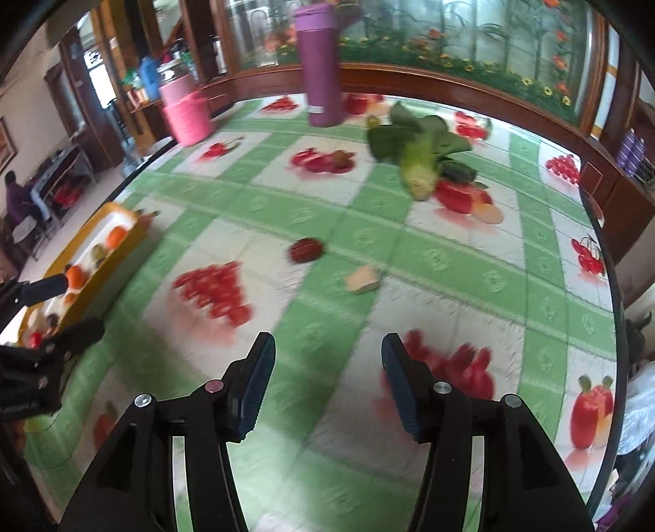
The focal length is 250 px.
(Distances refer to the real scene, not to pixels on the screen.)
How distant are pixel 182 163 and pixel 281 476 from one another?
0.454 metres

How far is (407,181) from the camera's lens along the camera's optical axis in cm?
24.0

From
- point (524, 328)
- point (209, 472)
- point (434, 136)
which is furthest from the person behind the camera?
point (434, 136)

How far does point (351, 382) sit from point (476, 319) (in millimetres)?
108

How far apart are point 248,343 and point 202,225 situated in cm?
15.3

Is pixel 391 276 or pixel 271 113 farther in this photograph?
pixel 271 113

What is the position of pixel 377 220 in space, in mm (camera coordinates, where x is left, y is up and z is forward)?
(-50, 50, 232)

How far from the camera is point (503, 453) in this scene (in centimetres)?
4.4

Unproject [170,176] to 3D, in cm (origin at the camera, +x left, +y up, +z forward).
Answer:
(25.5, 16.0, 33.6)

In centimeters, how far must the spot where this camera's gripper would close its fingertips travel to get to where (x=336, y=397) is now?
5.0

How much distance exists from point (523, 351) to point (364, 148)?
30.5cm

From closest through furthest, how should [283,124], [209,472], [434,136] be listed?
[209,472] < [434,136] < [283,124]

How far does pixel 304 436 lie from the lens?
0.448ft

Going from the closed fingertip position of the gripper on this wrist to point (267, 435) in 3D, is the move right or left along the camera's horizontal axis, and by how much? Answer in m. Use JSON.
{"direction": "left", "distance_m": 0.040}

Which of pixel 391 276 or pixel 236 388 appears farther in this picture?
pixel 391 276

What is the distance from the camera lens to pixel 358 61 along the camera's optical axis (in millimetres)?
807

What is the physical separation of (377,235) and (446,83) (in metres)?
0.970

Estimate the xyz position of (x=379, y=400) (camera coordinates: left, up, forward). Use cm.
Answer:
(-3.5, -8.3, 14.6)

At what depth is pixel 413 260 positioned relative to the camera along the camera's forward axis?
0.204 m

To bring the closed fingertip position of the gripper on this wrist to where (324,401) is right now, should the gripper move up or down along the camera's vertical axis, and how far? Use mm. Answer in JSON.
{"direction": "down", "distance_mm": 47}

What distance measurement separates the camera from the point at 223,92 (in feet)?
3.450

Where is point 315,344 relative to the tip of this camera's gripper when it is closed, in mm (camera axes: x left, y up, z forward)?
(8, -14, 43)

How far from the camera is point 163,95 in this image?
301 mm

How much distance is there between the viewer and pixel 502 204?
0.778 feet

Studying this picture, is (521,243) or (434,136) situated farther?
(434,136)

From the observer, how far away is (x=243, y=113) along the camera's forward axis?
1.516ft

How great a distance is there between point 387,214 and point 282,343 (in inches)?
6.11
